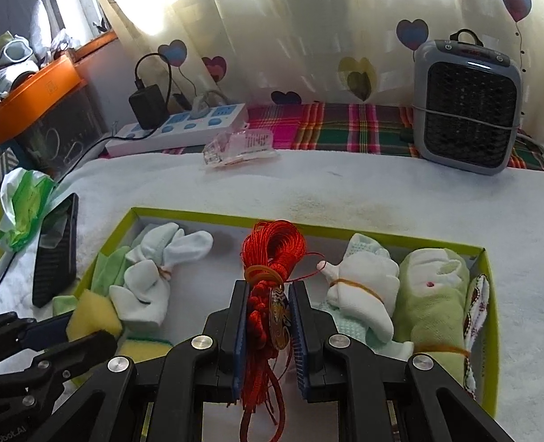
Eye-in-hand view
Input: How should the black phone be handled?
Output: Grip it gently by its edges so that the screen isn't pressed or scratched.
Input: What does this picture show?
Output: A black gripper holds a bundle of red cord over a green-rimmed tray of bundled cloth items, on a table covered with white cloth.
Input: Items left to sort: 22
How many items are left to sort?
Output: There are 22 items left to sort.
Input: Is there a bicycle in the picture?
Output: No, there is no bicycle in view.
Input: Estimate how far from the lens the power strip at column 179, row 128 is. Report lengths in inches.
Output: 14.7 in
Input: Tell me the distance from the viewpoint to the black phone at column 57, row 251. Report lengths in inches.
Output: 9.5 in
